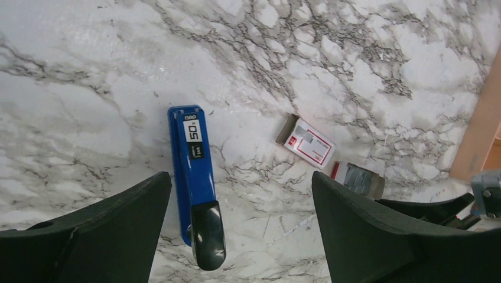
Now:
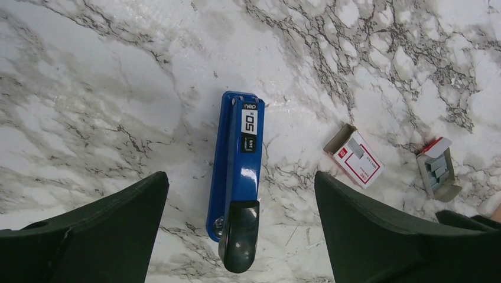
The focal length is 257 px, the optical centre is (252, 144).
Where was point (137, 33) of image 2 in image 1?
[72, 72]
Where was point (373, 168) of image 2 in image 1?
[325, 149]
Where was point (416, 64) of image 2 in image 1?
[343, 48]
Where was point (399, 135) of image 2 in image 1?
[344, 114]
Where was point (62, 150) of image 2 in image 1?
[23, 192]
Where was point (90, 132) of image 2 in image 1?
[47, 171]
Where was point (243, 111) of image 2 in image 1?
[185, 122]
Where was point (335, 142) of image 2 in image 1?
[285, 132]
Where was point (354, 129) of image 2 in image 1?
[298, 117]
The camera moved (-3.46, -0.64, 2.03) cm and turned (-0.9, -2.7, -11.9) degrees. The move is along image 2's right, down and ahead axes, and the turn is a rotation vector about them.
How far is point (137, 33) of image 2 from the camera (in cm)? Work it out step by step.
In image 1: (72, 72)
Lens distortion: small
With the camera's turn undone = (72, 72) rotated by (0.9, 2.7, 11.9) degrees = (107, 36)
Disparity in x = 107 − 137 = -30 px
Pixels from centre = 107 − 252 = -145 px
Depth = (focal length × move right − pixels from centre × move ahead) ÷ disparity = (257 × (-3.46) − (-145) × 2.03) ÷ (-30) = (-889.22 − (-294.35)) ÷ (-30) = -594.87 ÷ (-30) = 19.8 cm
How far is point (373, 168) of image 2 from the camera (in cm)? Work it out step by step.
In image 1: (325, 149)
Lens distortion: small
With the camera's turn undone = (325, 149) rotated by (0.9, 2.7, 11.9) degrees = (336, 161)
Disparity in x = 336 − 373 = -37 px
Pixels from centre = 336 − 252 = 84 px
Depth = (focal length × move right − pixels from centre × move ahead) ÷ disparity = (257 × (-3.46) − 84 × 2.03) ÷ (-37) = (-889.22 − 170.52) ÷ (-37) = -1059.74 ÷ (-37) = 28.6 cm
